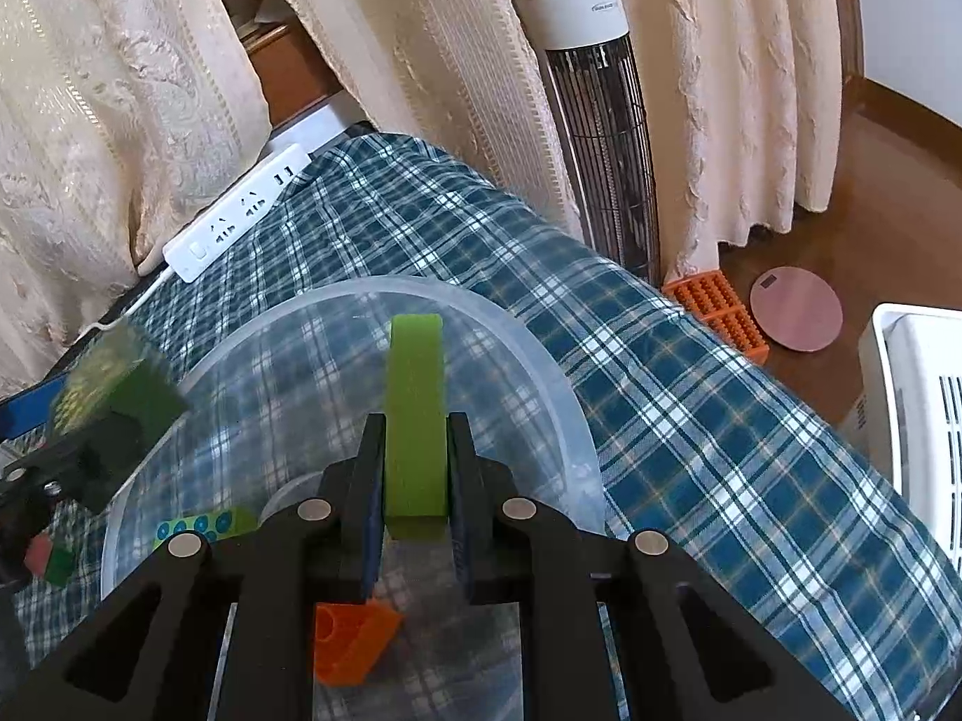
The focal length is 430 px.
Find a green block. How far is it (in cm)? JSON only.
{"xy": [416, 476], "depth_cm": 9.3}
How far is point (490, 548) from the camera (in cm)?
6.8
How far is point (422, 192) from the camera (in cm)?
30.3
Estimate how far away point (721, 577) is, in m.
0.084
